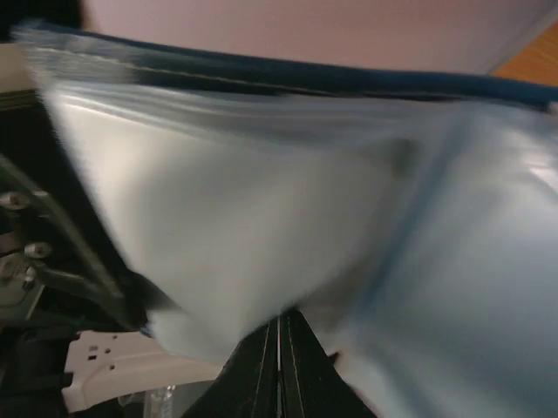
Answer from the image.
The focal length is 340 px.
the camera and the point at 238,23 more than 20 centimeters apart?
yes

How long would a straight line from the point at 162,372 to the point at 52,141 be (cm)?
32.1 centimeters

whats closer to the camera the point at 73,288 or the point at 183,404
the point at 73,288

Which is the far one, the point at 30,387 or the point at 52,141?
the point at 30,387

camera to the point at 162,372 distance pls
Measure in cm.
35.6 centimeters

